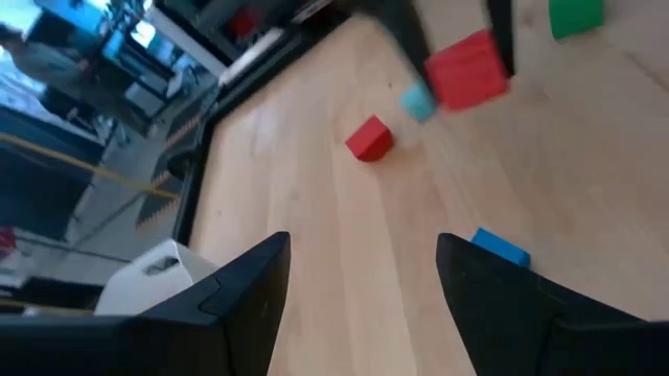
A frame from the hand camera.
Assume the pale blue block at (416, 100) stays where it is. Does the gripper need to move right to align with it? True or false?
true
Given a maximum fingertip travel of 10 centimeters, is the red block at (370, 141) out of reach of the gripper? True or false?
true
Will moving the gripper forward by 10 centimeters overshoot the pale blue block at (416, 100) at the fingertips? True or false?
false
